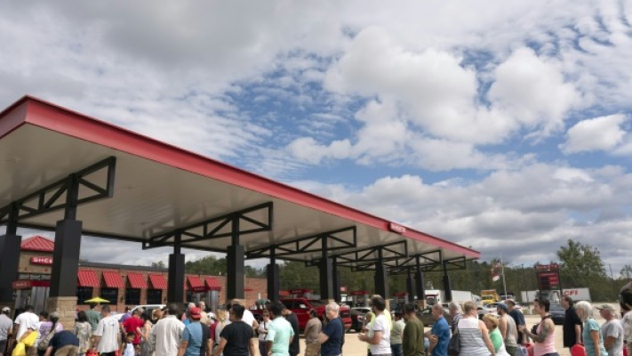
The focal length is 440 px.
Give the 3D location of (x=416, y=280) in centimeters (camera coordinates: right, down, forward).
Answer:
(849, 871, 3758)

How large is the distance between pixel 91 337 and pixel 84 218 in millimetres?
9225

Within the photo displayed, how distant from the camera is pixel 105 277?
116 feet

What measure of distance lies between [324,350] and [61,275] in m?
8.32

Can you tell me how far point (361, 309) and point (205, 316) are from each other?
16166 mm

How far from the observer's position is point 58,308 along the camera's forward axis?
11329 mm

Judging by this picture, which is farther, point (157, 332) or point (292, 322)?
point (292, 322)

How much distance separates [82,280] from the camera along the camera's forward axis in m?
33.2

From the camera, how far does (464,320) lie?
20.7 feet

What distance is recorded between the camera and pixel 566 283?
5961 cm

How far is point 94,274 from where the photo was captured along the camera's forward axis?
114 feet

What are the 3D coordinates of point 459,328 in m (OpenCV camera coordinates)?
(2.00, 2.11, 6.22)

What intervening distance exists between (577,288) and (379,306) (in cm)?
5848

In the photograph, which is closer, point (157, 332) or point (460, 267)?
point (157, 332)

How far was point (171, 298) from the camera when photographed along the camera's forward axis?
68.3 feet

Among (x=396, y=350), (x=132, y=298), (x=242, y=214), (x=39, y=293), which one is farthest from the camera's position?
(x=132, y=298)

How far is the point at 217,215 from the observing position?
19.1m

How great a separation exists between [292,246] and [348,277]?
4685 centimetres

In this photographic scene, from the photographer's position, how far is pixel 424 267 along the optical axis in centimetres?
4244

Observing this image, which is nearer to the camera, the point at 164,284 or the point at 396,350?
the point at 396,350

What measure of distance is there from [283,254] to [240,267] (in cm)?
1091

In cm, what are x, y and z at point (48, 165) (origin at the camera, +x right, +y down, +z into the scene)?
(-707, -33, 1167)

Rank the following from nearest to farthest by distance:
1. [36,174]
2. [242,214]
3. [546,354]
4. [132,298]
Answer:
[546,354] < [36,174] < [242,214] < [132,298]
